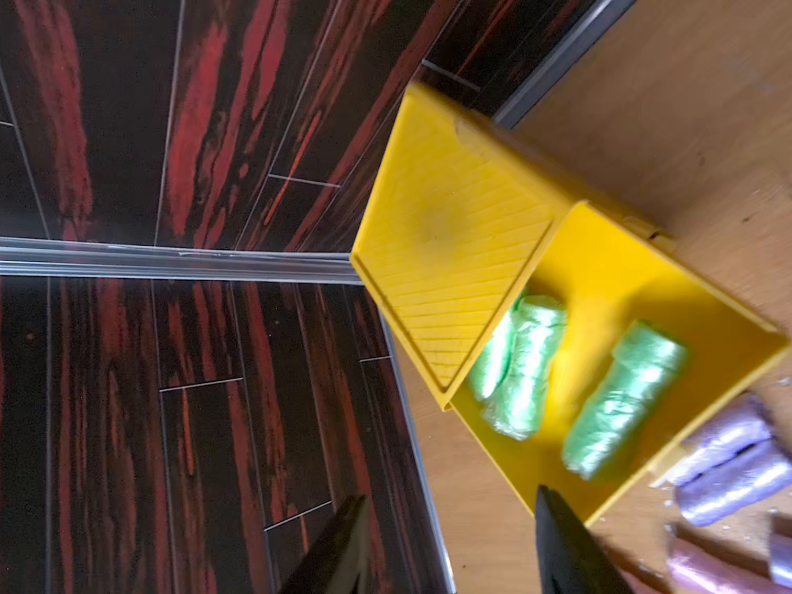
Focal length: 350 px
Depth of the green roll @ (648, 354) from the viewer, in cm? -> 21.7
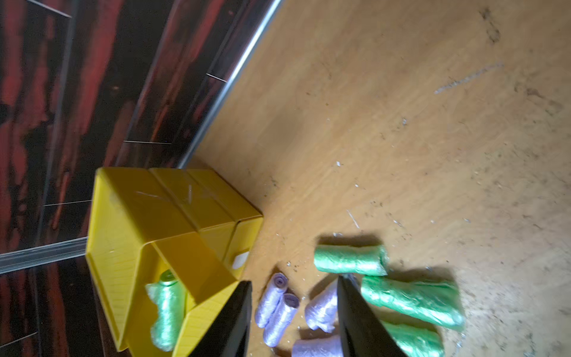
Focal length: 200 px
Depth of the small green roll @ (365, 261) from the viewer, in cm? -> 28.0
